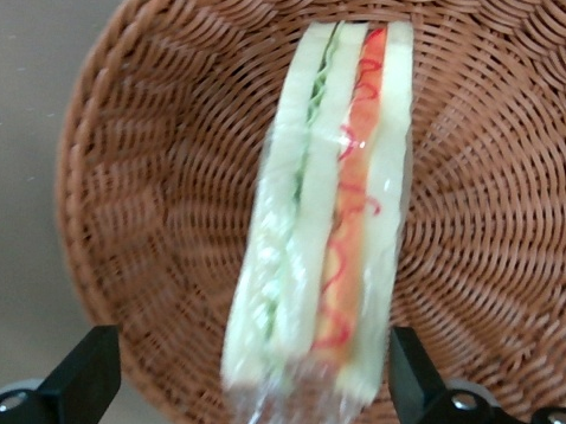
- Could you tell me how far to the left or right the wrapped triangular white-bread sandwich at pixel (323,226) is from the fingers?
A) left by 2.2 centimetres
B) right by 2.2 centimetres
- B
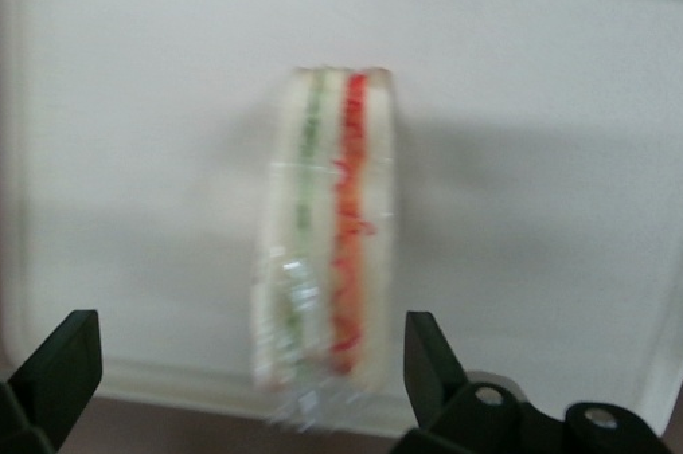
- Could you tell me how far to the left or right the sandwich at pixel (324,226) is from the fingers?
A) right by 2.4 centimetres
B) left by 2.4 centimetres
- A
